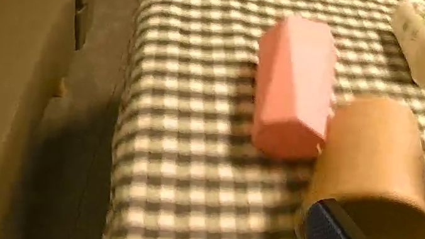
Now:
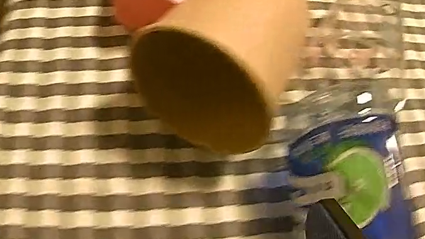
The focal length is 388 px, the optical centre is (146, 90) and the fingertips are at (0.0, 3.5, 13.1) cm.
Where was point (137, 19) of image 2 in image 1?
[287, 150]
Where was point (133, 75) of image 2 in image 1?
[272, 202]
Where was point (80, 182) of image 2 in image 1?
out of view
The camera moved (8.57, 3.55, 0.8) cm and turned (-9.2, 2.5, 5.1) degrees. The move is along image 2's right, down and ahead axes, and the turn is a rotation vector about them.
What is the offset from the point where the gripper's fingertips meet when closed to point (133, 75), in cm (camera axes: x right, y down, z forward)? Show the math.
Same point in image 1: (272, 202)
Lens distortion: too large to triangulate
Estimated depth ≈ 21.1 cm
Right of the camera = (x − centre x) × depth ÷ focal length = (133 − 146) × 21.1 ÷ 388 = -0.7 cm
Down from the camera = (y − centre y) × depth ÷ focal length = (75 − 90) × 21.1 ÷ 388 = -0.8 cm
Offset = (right, down, depth) − fingertips = (-0.7, -0.8, 21.1) − (0.0, 3.5, 13.1) = (-0.7, -4.3, 8.0) cm
Between the fingers? no
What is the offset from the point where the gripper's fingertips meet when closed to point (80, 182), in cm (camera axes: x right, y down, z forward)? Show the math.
Same point in image 1: out of view, so can't triangulate
Estimated depth ≈ 21.6 cm
Right of the camera ≈ -3.8 cm
Down from the camera ≈ 5.3 cm
Offset = (right, down, depth) − fingertips = (-3.8, 5.3, 21.6) − (0.0, 3.5, 13.1) = (-3.8, 1.8, 8.5) cm
Between the fingers? no
